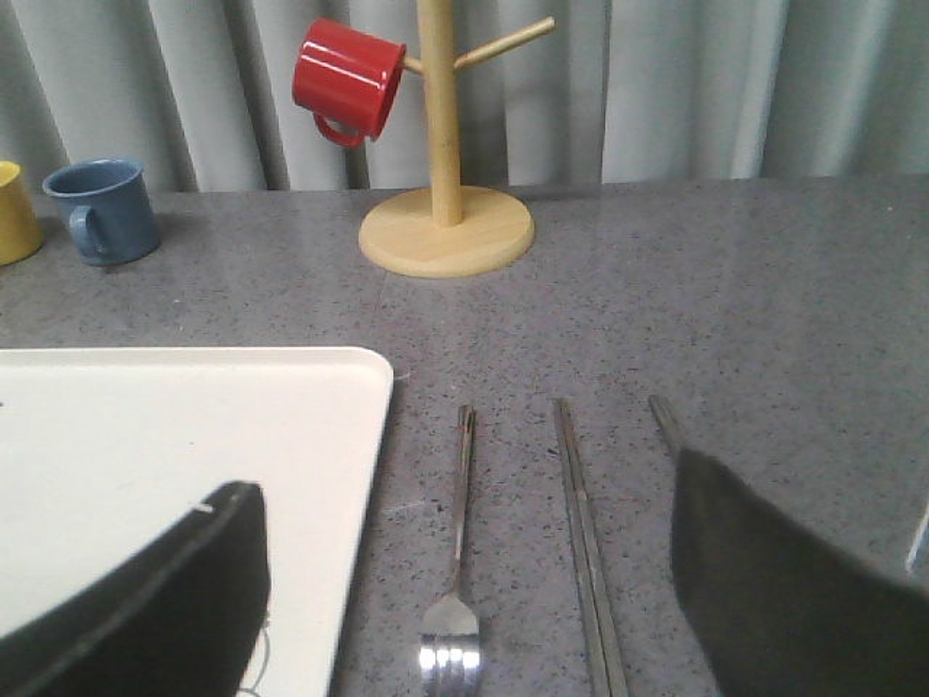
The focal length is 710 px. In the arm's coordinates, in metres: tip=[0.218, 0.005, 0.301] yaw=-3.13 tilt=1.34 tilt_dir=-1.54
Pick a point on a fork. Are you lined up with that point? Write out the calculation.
Fork: at (457, 552)
Where the gripper would land if lowered vertically: below the image
Gap right in the image ≈ -0.022 m
Gap up in the image ≈ 0.144 m
Image right, in the arm's axes = (cos(yaw), sin(yaw)) = (cos(-3.13), sin(-3.13)) = (-1.000, -0.012)
Image up, in the arm's axes = (-sin(yaw), cos(yaw)) = (0.012, -1.000)
Move = gap right × image right + gap up × image up = -0.022 × (-1.000, -0.012) + 0.144 × (0.012, -1.000) = (0.024, -0.144) m
New position = tip + move = (0.218, 0.005) + (0.024, -0.144) = (0.242, -0.139) m
Length of the move = √(0.024² + (-0.144)²) = 0.146 m
Lined up (within 0.02 m)? 0.146 ≥ 0.02, so no
